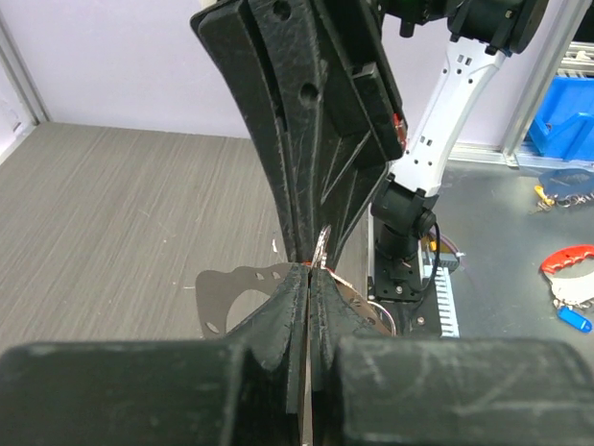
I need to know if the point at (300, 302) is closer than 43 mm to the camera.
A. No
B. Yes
A
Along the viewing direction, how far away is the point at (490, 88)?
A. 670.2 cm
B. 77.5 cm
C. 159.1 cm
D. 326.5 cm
B
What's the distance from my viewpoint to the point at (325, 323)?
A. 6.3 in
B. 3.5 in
B
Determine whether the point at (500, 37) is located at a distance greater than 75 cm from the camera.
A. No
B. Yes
A
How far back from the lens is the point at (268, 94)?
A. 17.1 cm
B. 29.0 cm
A
